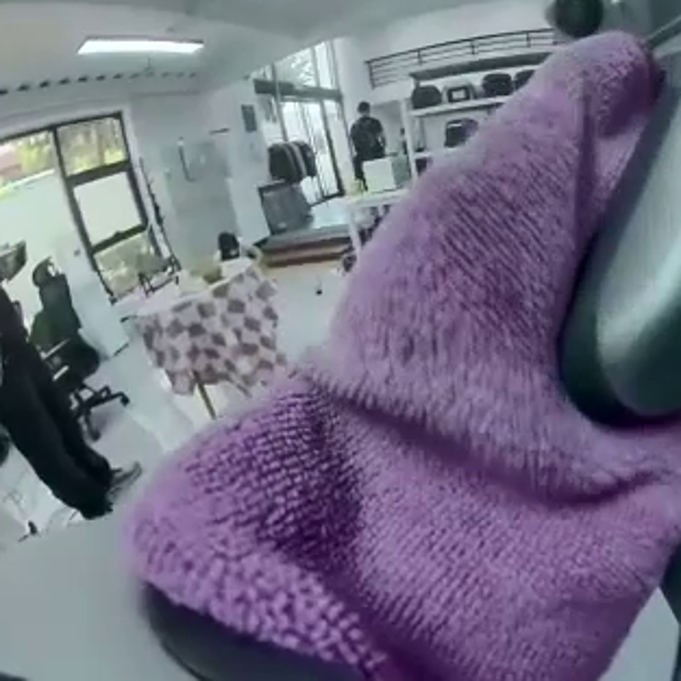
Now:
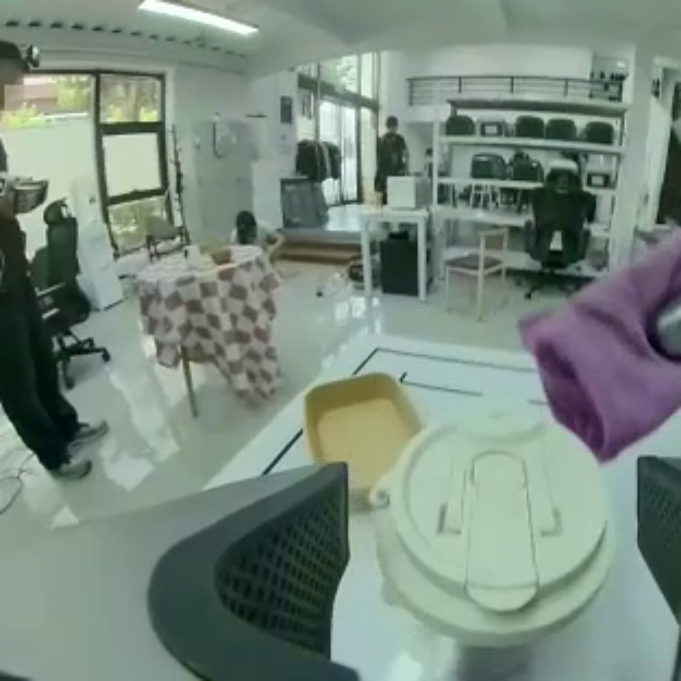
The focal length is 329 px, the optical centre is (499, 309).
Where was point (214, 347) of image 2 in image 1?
[224, 364]
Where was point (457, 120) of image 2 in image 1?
[423, 92]
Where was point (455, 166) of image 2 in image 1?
[429, 138]
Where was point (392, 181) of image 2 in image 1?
[368, 166]
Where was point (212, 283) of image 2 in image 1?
[208, 303]
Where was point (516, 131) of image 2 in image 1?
[485, 91]
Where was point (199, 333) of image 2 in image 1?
[207, 355]
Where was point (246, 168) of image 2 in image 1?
[222, 185]
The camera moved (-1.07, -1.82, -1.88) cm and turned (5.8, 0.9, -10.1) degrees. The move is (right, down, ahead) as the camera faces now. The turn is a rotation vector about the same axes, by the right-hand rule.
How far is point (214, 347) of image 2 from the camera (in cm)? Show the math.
In image 1: (224, 364)
Lens distortion: too large to triangulate
Estimated depth ≈ 121.2 cm
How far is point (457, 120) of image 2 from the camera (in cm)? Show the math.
In image 1: (423, 92)
Lens distortion: too large to triangulate
Estimated depth ≈ 330.1 cm
